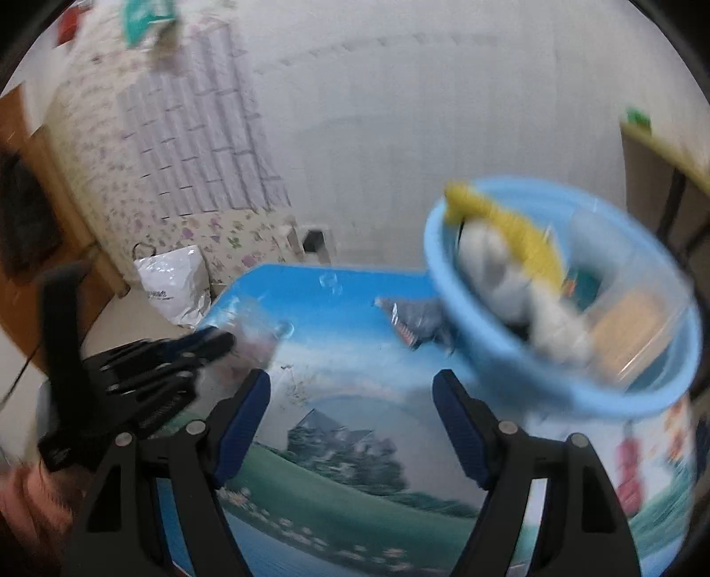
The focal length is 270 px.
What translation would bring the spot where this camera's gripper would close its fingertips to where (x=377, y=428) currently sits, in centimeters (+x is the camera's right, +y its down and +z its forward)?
(1.7, 5.7, 4.9)

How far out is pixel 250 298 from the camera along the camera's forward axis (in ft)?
1.012

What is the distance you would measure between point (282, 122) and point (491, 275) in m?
0.631

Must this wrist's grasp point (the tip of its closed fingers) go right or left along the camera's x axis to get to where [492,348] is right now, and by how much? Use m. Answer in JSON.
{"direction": "right", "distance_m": 0.059}

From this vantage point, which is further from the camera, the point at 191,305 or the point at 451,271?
the point at 191,305

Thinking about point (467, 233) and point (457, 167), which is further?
point (457, 167)

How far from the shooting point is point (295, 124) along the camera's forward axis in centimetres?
53.8

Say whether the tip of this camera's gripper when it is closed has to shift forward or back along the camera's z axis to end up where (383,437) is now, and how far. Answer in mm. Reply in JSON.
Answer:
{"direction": "forward", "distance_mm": 43}

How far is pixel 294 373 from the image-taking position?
22.4 centimetres

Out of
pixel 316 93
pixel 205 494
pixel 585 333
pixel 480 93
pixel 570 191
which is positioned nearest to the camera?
pixel 205 494

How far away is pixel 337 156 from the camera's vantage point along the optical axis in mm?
578

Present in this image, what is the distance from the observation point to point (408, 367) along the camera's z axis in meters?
0.211

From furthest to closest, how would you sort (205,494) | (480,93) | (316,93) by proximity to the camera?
1. (316,93)
2. (480,93)
3. (205,494)

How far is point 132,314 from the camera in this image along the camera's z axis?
4.241 feet

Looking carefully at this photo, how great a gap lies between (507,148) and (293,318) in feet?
1.849

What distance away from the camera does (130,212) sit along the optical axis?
2.979 ft

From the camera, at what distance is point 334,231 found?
0.743m

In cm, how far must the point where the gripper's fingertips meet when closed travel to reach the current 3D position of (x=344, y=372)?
9.2

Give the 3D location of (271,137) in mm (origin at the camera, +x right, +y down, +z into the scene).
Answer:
(-202, -404, 578)

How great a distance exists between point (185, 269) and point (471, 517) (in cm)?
114.0

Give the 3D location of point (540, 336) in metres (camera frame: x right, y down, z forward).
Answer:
(0.077, 0.016, 0.092)

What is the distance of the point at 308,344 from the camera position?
0.803ft

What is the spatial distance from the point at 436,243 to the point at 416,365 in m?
0.102

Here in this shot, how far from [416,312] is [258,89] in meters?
0.639

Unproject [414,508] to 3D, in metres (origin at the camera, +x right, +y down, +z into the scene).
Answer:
(0.039, 0.133, 0.132)

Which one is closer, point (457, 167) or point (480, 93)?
point (480, 93)

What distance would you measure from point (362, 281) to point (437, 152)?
417mm
